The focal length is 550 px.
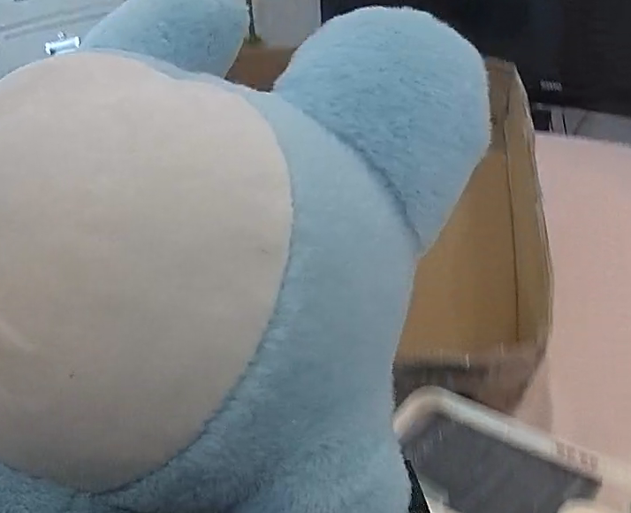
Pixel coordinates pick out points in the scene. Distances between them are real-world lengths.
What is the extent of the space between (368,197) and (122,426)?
0.165 ft

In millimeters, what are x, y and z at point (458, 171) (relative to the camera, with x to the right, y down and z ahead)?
(25, -16, 94)

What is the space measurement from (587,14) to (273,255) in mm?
1478

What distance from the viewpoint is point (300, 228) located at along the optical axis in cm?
7.7

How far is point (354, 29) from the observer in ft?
0.307

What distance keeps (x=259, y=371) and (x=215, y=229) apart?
0.80 inches

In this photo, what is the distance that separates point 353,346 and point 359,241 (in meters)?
0.016

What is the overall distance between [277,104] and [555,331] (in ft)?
1.372

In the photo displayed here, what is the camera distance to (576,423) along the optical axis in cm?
34.0

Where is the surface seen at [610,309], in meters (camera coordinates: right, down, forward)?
(0.279, 0.041, 0.463)

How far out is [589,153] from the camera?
2.969 feet

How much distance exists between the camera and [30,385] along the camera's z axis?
6.7 centimetres

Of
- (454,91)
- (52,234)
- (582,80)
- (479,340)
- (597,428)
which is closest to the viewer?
(52,234)

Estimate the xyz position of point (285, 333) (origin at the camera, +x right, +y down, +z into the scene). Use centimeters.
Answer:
(-0.4, 1.1, 7.5)

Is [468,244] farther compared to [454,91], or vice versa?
[468,244]

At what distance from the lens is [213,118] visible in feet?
0.257

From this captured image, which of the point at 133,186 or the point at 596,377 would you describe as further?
the point at 596,377

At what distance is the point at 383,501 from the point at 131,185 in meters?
0.064

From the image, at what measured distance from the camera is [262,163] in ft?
0.253

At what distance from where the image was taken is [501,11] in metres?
1.233

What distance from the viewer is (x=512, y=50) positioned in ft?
4.198

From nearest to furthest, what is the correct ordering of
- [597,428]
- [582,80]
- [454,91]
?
[454,91] < [597,428] < [582,80]

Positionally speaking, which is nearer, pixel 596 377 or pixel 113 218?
pixel 113 218
